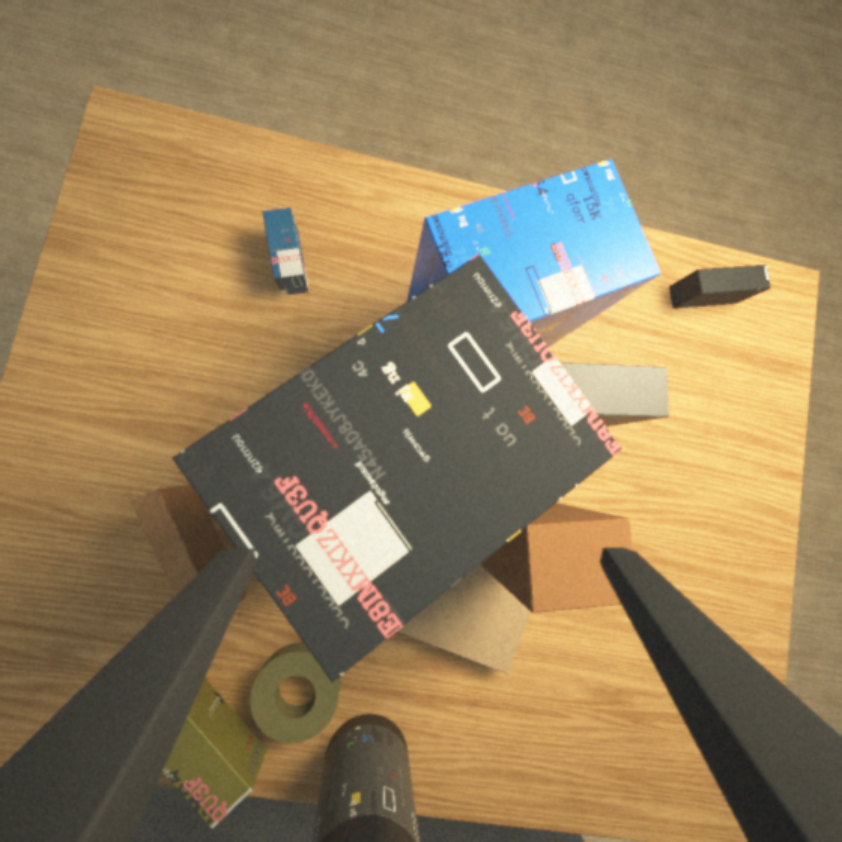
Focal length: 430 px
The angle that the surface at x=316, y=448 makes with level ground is 0 degrees.
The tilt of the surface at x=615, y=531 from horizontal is 0 degrees.
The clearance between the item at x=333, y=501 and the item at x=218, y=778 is 15 cm.
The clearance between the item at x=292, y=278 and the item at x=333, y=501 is 12 cm.
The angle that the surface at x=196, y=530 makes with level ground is 90 degrees.
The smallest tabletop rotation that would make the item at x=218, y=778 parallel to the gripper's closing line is 49 degrees.
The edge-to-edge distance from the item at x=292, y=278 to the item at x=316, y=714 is 30 cm.
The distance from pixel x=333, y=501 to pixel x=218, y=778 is 29 cm.
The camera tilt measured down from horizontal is 81 degrees.
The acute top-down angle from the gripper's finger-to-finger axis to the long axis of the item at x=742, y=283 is 7 degrees.
